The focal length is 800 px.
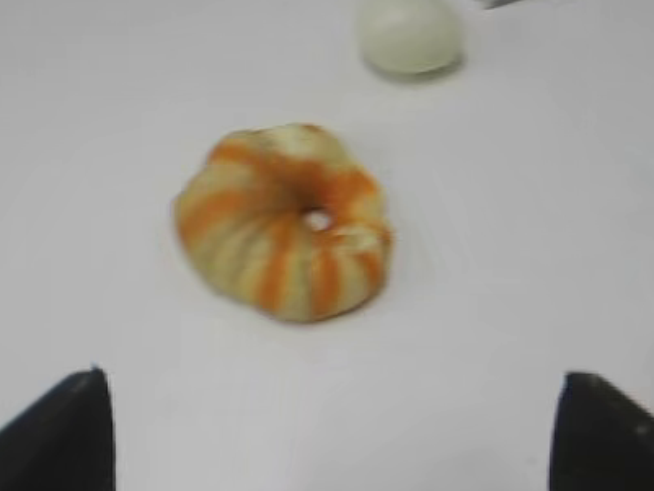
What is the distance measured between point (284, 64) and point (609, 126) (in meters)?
0.180

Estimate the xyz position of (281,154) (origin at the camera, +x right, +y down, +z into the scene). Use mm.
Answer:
(-22, -45, 388)

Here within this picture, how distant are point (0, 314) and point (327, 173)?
17.1 centimetres

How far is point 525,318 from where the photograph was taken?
0.385 metres

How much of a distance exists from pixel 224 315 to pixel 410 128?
0.468 feet

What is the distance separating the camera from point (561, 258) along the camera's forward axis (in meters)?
0.398

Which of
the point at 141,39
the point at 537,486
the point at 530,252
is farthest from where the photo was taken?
the point at 141,39

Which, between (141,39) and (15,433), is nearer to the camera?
(15,433)

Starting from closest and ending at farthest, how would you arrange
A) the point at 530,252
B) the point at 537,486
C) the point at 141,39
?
the point at 537,486 < the point at 530,252 < the point at 141,39

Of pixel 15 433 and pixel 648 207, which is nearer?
pixel 15 433

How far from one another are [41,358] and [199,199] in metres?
0.106

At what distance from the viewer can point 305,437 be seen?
362 millimetres

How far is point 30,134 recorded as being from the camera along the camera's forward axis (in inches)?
16.90

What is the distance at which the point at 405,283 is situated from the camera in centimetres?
39.3

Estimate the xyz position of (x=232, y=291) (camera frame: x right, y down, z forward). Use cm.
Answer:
(-4.3, 2.1, 36.4)

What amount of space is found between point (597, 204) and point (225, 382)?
0.207 meters

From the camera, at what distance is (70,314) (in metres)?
0.387

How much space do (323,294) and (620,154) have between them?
0.591ft

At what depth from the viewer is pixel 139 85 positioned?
1.453ft

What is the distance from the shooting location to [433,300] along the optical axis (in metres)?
0.389

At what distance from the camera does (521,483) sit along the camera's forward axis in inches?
13.90

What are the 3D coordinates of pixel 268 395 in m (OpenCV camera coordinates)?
(-0.027, 0.069, 0.370)
